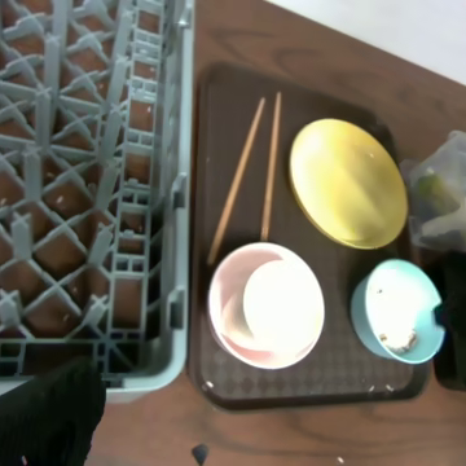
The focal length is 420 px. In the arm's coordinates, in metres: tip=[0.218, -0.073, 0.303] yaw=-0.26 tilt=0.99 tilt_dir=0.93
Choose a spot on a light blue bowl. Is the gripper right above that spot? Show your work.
Light blue bowl: at (398, 286)
Going straight down, the gripper lands at: (101, 411)
Error right in the picture ≈ 0.314 m
Error up in the picture ≈ 0.153 m
Picture right, in the arm's axes = (cos(yaw), sin(yaw)) = (cos(-0.26), sin(-0.26)) = (0.966, -0.257)
Picture up, in the arm's axes = (-sin(yaw), cos(yaw)) = (0.257, 0.966)
Move = error right * picture right + error up * picture up = 0.314 * (0.966, -0.257) + 0.153 * (0.257, 0.966) = (0.343, 0.067) m
New position = tip + move = (0.218, -0.073) + (0.343, 0.067) = (0.561, -0.006) m
Distance to move = sqrt(0.343^2 + 0.067^2) = 0.349 m
Lined up (within 0.02 m)? 0.349 >= 0.02, so no
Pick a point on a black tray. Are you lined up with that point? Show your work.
Black tray: at (339, 376)
Going straight down, the gripper lands at: (101, 411)
Error right in the picture ≈ 0.237 m
Error up in the picture ≈ 0.043 m
Picture right, in the arm's axes = (cos(yaw), sin(yaw)) = (cos(-0.26), sin(-0.26)) = (0.966, -0.257)
Picture up, in the arm's axes = (-sin(yaw), cos(yaw)) = (0.257, 0.966)
Move = error right * picture right + error up * picture up = 0.237 * (0.966, -0.257) + 0.043 * (0.257, 0.966) = (0.240, -0.019) m
New position = tip + move = (0.218, -0.073) + (0.240, -0.019) = (0.458, -0.092) m
Distance to move = sqrt(0.240^2 + (-0.019)^2) = 0.241 m
Lined up (within 0.02 m)? 0.241 >= 0.02, so no
